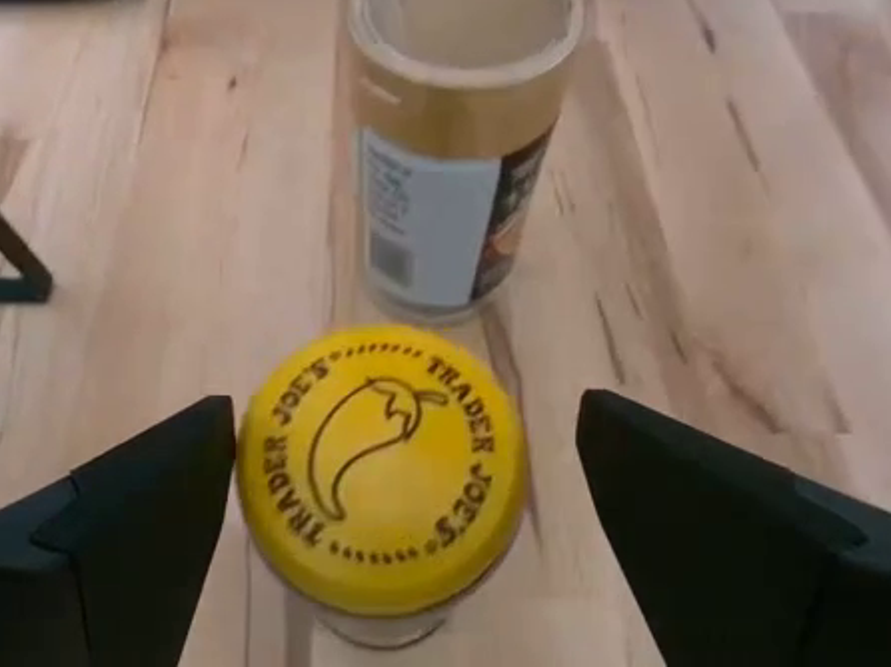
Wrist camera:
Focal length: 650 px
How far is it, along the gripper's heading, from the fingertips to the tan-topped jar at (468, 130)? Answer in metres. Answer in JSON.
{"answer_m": 0.068}
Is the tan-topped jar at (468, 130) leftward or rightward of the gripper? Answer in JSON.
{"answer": "right"}
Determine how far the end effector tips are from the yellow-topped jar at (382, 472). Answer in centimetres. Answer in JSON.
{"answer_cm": 1.0}
